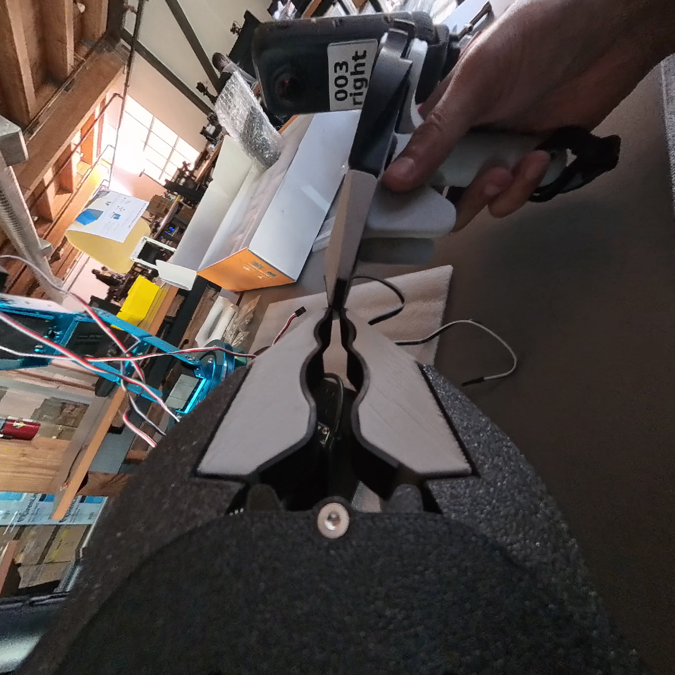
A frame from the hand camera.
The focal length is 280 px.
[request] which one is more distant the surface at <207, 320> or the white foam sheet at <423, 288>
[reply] Between the surface at <207, 320> and the white foam sheet at <423, 288>, the object deeper in the scene is the surface at <207, 320>.
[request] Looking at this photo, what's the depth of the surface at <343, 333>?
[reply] The depth at the surface at <343, 333> is 12.8 cm.
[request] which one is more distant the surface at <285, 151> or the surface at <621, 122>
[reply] Between the surface at <285, 151> and the surface at <621, 122>, the more distant from the lens is the surface at <285, 151>.
